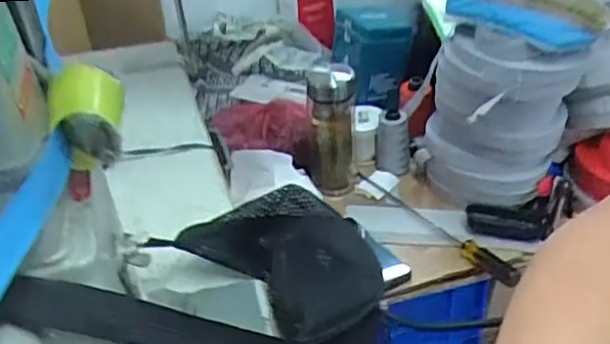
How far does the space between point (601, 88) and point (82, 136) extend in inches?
38.86

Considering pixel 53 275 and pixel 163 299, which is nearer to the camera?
pixel 53 275

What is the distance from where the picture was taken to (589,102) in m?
1.088

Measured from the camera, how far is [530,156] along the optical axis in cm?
106.4

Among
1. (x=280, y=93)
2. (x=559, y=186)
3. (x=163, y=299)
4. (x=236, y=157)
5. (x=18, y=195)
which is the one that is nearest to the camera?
(x=18, y=195)

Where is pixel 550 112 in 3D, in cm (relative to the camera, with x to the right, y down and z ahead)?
(39.4, -9.6, 103.3)

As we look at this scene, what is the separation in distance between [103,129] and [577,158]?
0.943 m

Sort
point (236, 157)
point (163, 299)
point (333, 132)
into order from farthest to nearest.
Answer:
point (333, 132)
point (236, 157)
point (163, 299)

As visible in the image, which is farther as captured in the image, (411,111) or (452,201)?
(411,111)

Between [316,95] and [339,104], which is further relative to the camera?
[339,104]

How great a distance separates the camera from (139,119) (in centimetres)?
115.4

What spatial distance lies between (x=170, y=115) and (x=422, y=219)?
0.440 m

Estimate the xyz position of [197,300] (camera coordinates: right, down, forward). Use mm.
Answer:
(-91, 108, 539)

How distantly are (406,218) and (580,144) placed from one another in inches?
14.00

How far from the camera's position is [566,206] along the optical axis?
105.0 centimetres

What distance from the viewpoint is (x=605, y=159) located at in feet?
3.632

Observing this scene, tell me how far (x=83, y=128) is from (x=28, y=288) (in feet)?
0.293

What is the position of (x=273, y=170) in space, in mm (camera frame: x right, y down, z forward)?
(-49, -2, 1004)

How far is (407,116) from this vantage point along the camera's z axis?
4.067ft

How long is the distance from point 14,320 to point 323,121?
33.26 inches

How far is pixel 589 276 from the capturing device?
0.305 metres

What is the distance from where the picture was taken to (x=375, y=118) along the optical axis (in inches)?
49.49

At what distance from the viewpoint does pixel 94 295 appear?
0.338 meters
